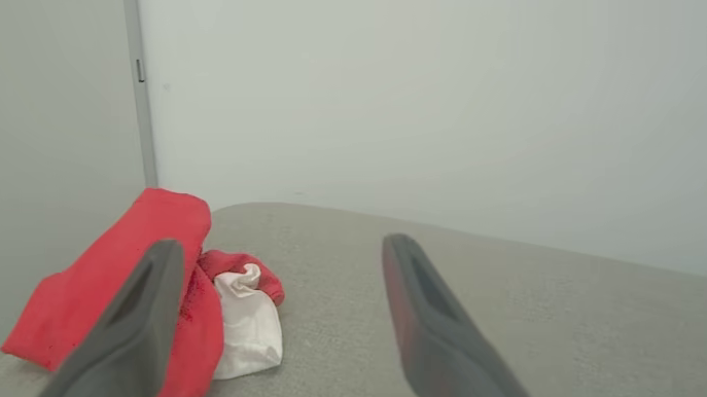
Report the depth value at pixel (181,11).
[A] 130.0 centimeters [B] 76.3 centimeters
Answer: [B] 76.3 centimeters
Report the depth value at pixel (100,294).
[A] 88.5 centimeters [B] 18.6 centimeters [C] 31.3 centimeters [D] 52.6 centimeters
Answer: [C] 31.3 centimeters
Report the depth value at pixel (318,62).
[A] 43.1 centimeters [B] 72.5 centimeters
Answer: [B] 72.5 centimeters
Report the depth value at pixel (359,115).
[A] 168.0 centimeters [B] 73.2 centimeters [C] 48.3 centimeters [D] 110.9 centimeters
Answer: [B] 73.2 centimeters
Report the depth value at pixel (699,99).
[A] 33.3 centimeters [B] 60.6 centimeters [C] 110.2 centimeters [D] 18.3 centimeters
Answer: [B] 60.6 centimeters
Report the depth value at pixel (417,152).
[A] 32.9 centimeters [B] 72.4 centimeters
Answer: [B] 72.4 centimeters
